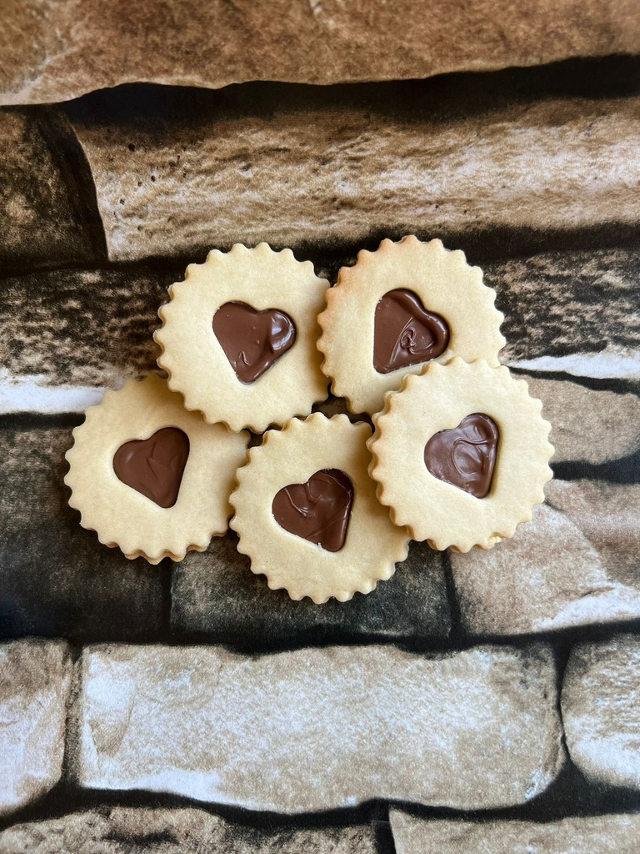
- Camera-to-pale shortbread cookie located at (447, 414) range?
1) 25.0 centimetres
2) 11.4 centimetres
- 1
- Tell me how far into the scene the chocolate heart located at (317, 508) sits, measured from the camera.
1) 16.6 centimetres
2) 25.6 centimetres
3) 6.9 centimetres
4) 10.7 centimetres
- 2
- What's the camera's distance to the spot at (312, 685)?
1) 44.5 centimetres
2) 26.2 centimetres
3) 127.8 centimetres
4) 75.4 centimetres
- 2
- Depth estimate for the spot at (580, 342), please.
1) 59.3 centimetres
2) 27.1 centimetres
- 2
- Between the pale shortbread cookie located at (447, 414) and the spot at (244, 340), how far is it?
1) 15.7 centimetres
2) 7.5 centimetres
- 2
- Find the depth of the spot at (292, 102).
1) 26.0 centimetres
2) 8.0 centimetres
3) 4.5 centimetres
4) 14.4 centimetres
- 1
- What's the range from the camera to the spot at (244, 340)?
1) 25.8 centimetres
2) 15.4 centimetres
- 1
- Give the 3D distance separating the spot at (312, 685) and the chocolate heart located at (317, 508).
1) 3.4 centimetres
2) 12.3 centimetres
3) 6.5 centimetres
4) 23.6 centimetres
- 3
